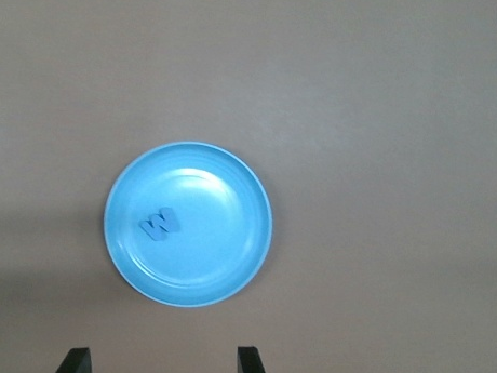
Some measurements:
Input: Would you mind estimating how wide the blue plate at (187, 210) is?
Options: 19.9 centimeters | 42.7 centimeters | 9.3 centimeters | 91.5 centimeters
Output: 19.9 centimeters
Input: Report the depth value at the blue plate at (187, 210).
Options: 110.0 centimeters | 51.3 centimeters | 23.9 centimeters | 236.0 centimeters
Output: 51.3 centimeters
